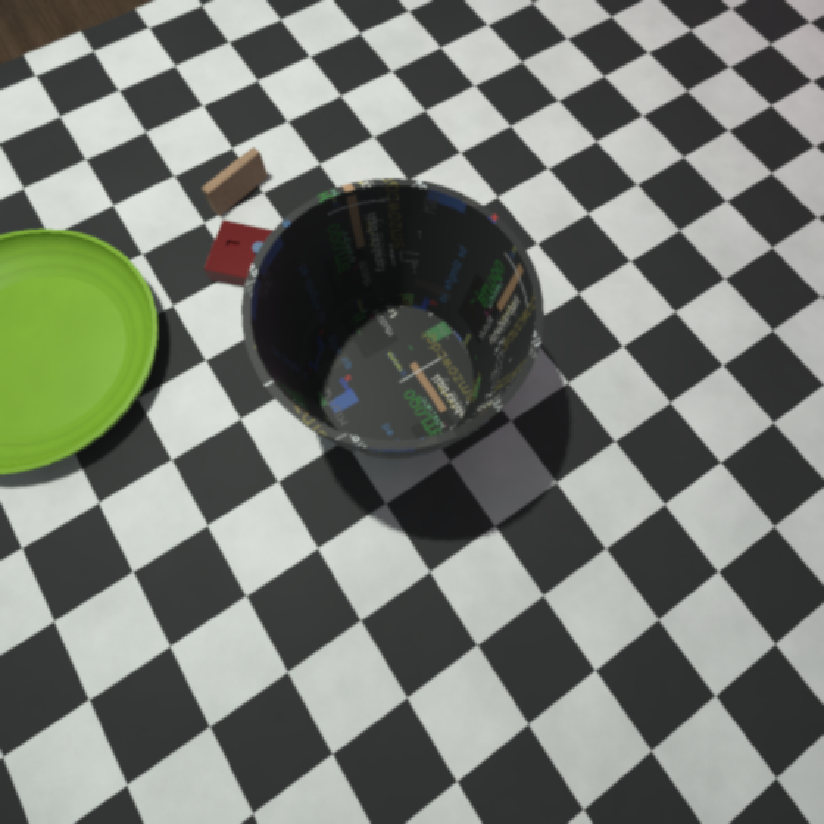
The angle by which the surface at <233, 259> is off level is 0 deg.
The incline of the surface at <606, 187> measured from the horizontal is 0 deg.
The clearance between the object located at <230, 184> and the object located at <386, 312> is 13.7 centimeters.
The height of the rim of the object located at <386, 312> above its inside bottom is 11.5 centimeters.
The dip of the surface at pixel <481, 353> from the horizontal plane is 78 deg.
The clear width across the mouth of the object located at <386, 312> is 16.0 centimeters.
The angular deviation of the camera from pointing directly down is 17 deg.
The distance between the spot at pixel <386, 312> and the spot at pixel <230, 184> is 17.0 centimeters.
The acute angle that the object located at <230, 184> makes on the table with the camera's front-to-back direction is 37 deg.
